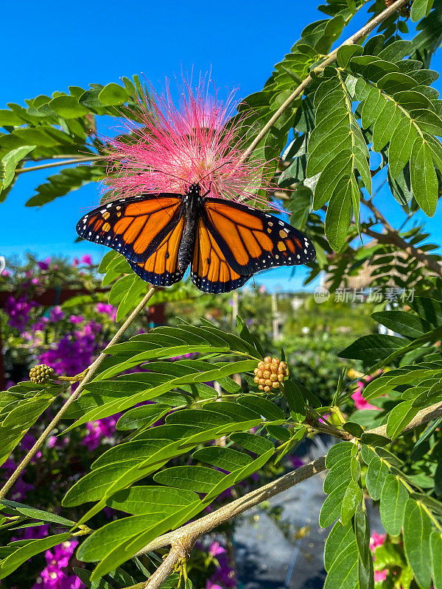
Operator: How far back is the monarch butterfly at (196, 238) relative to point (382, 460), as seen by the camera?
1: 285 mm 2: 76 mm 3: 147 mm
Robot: 2
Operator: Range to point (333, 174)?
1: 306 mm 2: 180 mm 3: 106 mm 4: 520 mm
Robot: 2
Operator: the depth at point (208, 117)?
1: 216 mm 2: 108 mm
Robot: 1
